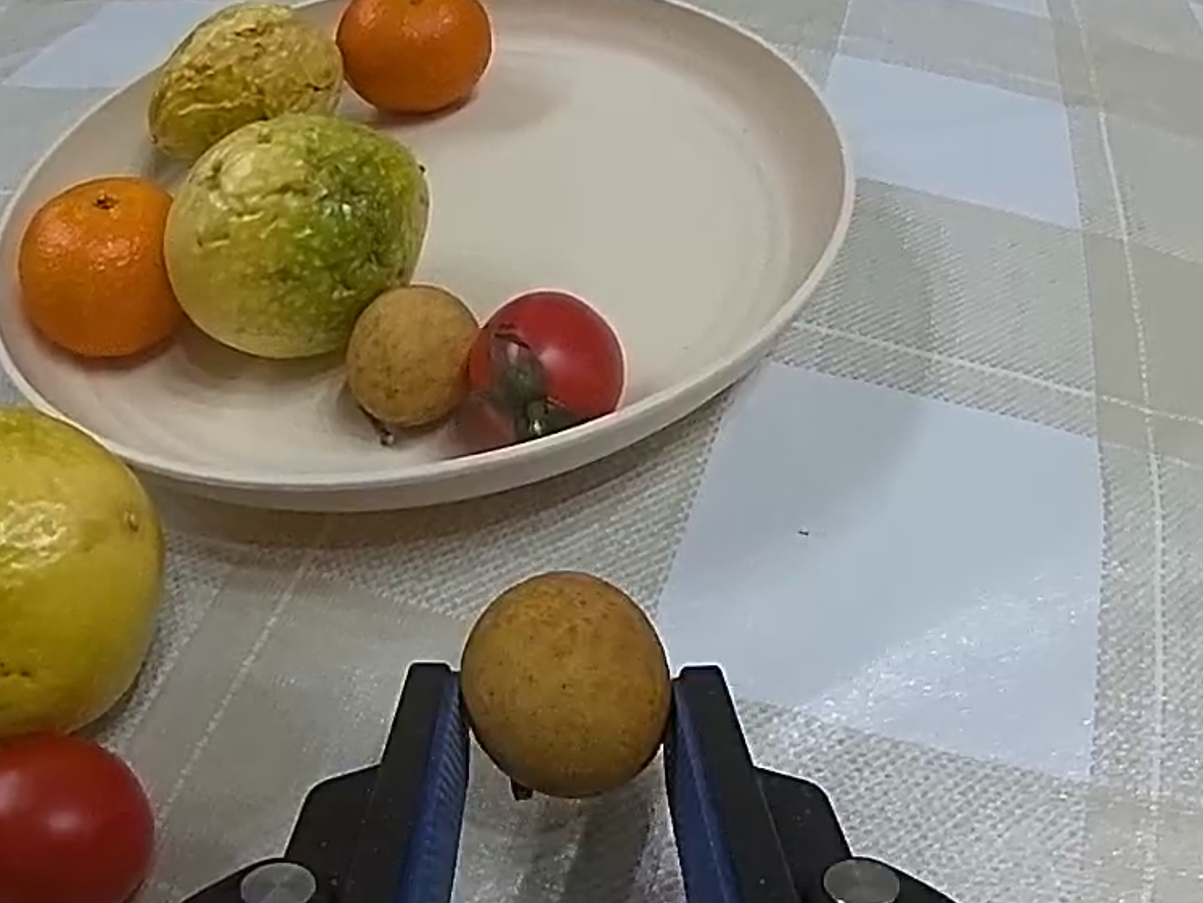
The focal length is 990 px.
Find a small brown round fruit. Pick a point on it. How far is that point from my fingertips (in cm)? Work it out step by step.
Where the fingertips would meet: at (569, 734), depth ≈ 12.9 cm
Small brown round fruit: at (562, 683), depth ≈ 11.3 cm
Ahead = object depth - fingertip depth = 11.3 - 12.9 = -1.6 cm
Right of the fingertips ≈ -0.1 cm
Down from the fingertips ≈ -1.1 cm
Straight-line distance = sqrt(ahead^2 + right^2 + down^2) = sqrt((-1.6)^2 + (-0.1)^2 + (-1.1)^2) = 1.9 cm
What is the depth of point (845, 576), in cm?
17.0
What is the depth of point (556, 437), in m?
0.16
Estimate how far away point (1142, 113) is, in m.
0.28
